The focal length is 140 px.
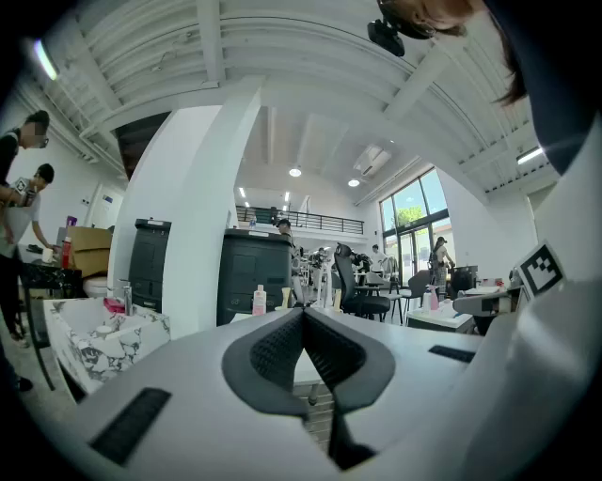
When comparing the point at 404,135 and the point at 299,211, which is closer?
the point at 404,135

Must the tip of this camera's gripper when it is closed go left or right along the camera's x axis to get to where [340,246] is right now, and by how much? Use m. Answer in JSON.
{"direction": "right", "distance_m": 0.462}

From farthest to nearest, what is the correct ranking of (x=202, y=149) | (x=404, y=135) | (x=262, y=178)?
(x=262, y=178) → (x=404, y=135) → (x=202, y=149)

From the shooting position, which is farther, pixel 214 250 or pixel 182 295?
pixel 214 250

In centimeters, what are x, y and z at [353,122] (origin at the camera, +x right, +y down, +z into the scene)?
(142.3, -326.8, 313.5)

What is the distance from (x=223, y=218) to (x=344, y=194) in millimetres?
7059

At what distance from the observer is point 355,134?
13.379 feet

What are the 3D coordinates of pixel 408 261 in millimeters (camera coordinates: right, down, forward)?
(4187, 839, 4767)

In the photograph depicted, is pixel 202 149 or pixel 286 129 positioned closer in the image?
pixel 202 149

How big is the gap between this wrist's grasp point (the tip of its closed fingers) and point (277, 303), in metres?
0.892

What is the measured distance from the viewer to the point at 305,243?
6.492m

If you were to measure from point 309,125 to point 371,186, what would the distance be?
3783 millimetres

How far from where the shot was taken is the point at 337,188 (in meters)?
6.839

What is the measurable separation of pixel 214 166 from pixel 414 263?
626.4 centimetres

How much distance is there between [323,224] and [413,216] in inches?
154.42

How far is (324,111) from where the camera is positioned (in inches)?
115.01

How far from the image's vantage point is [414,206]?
4659mm

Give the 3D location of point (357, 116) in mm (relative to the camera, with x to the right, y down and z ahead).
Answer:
(1490, -3310, 2905)

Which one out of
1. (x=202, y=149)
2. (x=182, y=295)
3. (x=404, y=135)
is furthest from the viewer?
(x=404, y=135)

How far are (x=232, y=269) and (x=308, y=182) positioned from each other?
6.392m

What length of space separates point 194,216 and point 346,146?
5.715 metres

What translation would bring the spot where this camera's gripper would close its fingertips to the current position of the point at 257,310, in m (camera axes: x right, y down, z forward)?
(-0.236, 0.308, 0.558)

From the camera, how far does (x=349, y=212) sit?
699.5cm

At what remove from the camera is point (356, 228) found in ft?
23.055

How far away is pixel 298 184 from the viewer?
6319mm

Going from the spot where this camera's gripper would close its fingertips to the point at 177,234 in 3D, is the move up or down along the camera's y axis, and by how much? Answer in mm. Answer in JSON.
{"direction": "up", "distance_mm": 82}

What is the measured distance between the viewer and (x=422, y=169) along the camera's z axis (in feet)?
12.748
